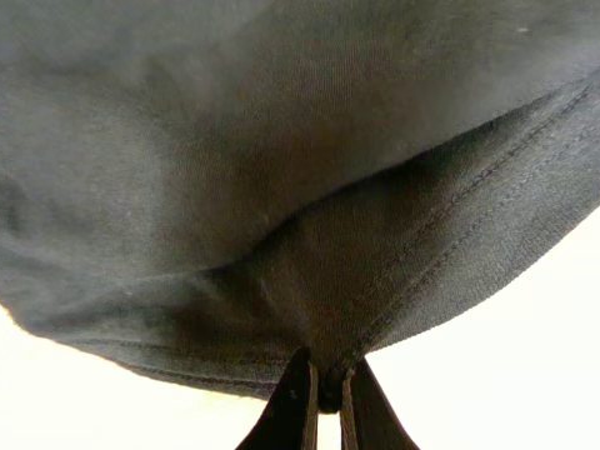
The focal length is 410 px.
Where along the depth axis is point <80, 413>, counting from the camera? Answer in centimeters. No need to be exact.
Its depth is about 27 centimeters.
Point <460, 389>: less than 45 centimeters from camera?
yes
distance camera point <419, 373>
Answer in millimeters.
It's about 230 millimeters away.
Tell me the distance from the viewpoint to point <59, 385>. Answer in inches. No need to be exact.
Close to 10 inches.
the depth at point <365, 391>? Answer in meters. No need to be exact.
About 0.07 meters.
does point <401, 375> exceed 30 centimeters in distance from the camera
no
